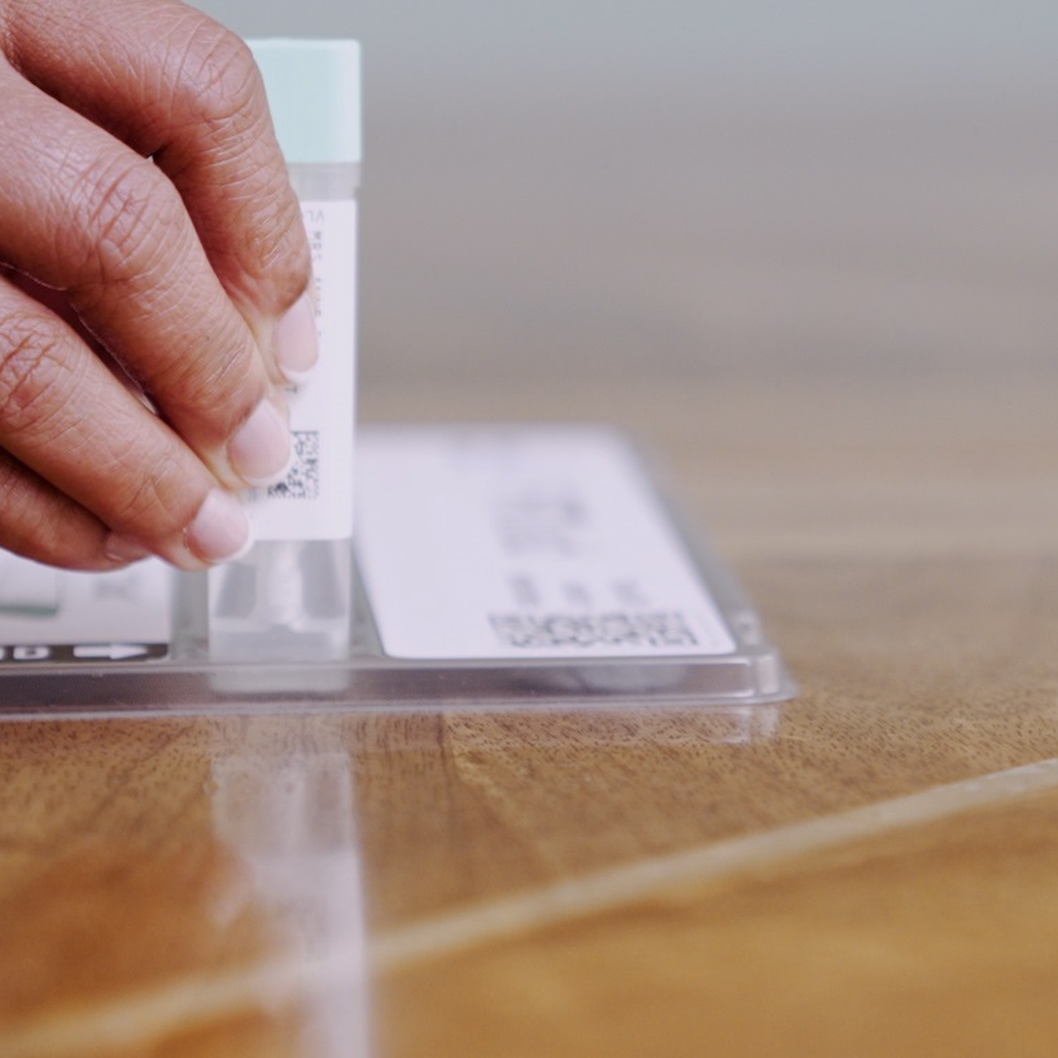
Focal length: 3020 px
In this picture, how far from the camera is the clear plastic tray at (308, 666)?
18.6 inches
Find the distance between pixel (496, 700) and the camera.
18.6 inches
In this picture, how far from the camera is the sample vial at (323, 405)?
17.9 inches
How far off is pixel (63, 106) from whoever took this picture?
17.3 inches
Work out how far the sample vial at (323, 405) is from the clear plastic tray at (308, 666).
1.8 inches
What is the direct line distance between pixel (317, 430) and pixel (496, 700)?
2.1 inches
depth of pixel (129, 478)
17.3 inches
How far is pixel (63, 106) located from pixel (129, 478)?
2.2 inches
